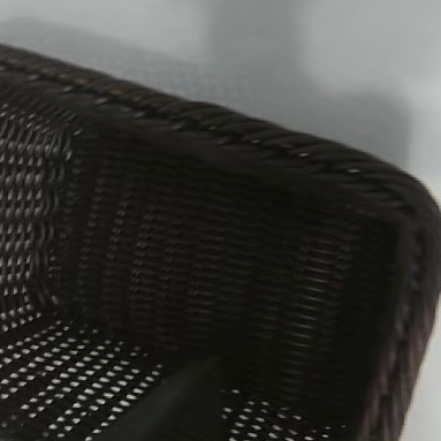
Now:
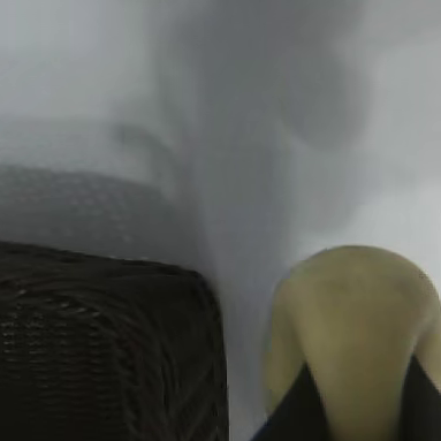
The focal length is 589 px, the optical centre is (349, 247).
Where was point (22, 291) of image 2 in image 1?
[319, 167]
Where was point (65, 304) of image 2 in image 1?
[366, 187]
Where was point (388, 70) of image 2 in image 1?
out of view
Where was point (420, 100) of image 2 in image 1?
out of view
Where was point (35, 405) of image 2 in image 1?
[181, 312]
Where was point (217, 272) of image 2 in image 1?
hidden
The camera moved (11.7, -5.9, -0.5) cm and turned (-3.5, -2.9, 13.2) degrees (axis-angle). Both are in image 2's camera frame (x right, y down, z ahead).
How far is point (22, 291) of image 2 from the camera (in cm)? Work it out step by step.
In image 1: (319, 167)
Lens distortion: small
Corrected for the turn = (319, 167) rotated by (3.5, 2.9, -13.2) degrees = (327, 136)
Shift in x = 327 − 22 = 305 px
Pixels from centre = 327 − 349 = -22 px
Depth = (focal length × move right − pixels from centre × move ahead) ÷ shift = (589 × 11.7 − (-22) × (-0.5)) ÷ 305 = (6891.3 − 11) ÷ 305 = 6880.3 ÷ 305 = 22.6 cm
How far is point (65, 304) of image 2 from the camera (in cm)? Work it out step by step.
In image 1: (366, 187)
Lens distortion: small
Corrected for the turn = (366, 187) rotated by (3.5, 2.9, -13.2) degrees = (377, 145)
Shift in x = 377 − 65 = 312 px
Pixels from centre = 377 − 349 = 28 px
Depth = (focal length × move right − pixels from centre × move ahead) ÷ shift = (589 × 11.7 − 28 × (-0.5)) ÷ 312 = (6891.3 − (-14)) ÷ 312 = 6905.3 ÷ 312 = 22.1 cm
